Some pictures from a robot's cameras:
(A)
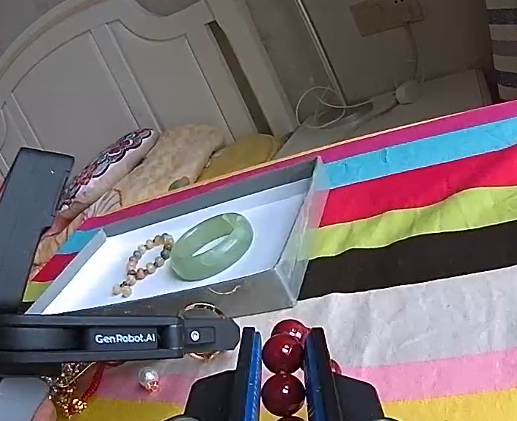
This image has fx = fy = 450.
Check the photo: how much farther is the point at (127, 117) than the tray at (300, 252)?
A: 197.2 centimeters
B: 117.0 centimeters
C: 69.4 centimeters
B: 117.0 centimeters
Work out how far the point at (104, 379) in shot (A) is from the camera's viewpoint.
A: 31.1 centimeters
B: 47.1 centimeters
A: 31.1 centimeters
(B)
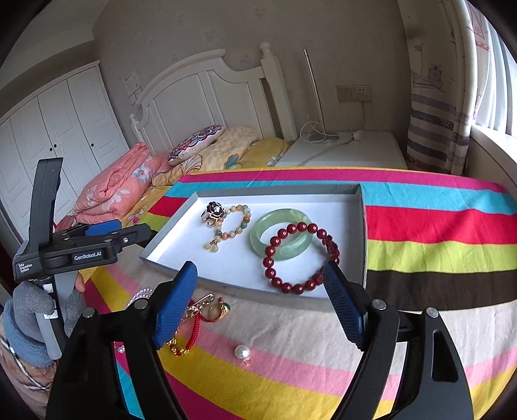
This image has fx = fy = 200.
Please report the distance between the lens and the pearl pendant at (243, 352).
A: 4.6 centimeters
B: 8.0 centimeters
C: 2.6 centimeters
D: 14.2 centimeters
D: 14.2 centimeters
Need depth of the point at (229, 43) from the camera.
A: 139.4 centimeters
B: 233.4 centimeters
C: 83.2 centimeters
C: 83.2 centimeters
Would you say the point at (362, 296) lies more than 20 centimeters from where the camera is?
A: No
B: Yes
A: No
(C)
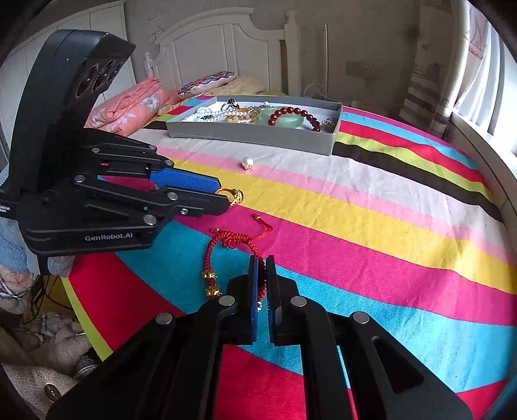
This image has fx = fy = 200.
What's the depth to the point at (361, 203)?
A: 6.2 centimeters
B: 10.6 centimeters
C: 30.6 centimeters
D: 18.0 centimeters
D: 18.0 centimeters
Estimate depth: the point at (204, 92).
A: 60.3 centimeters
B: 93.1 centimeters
B: 93.1 centimeters
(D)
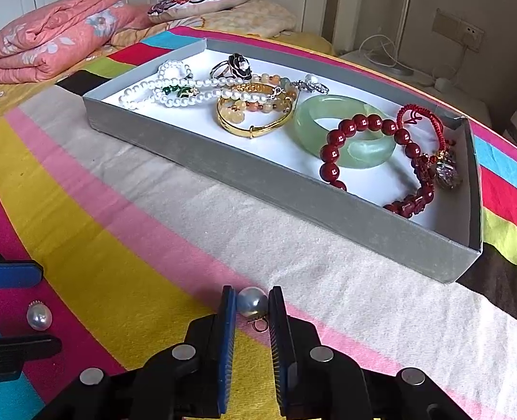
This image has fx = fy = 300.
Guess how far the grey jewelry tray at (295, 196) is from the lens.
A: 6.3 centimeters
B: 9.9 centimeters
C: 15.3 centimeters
C: 15.3 centimeters
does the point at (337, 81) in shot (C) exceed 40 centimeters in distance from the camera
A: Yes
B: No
A: Yes
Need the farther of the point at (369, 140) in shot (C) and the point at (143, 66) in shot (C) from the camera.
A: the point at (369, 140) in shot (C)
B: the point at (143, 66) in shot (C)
B: the point at (143, 66) in shot (C)
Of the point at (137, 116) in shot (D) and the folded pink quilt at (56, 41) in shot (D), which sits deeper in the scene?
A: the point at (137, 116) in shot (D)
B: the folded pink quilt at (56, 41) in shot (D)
B: the folded pink quilt at (56, 41) in shot (D)
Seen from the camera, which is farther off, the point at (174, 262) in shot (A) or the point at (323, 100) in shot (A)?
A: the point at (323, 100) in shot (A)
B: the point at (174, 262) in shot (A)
A: the point at (323, 100) in shot (A)
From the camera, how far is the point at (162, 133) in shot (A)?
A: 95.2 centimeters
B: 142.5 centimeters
B: 142.5 centimeters
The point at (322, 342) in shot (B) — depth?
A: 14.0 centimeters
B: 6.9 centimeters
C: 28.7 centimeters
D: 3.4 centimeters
A: 14.0 centimeters
